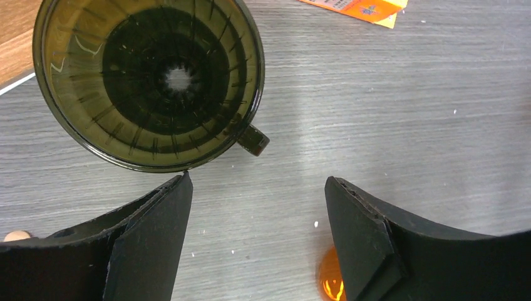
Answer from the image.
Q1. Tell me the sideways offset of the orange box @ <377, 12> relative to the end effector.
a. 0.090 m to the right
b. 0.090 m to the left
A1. a.

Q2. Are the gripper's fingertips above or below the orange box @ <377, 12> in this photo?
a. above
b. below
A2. b.

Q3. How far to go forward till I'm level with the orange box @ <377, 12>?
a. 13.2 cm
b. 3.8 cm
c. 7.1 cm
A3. a.

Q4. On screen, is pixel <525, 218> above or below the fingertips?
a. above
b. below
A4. b.

